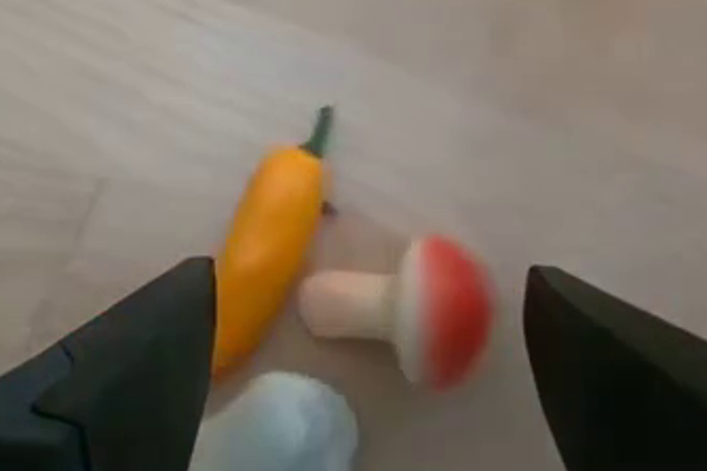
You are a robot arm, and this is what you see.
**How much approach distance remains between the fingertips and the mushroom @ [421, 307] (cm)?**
about 0.9 cm

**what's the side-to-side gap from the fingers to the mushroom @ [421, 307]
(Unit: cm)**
0.9 cm to the right

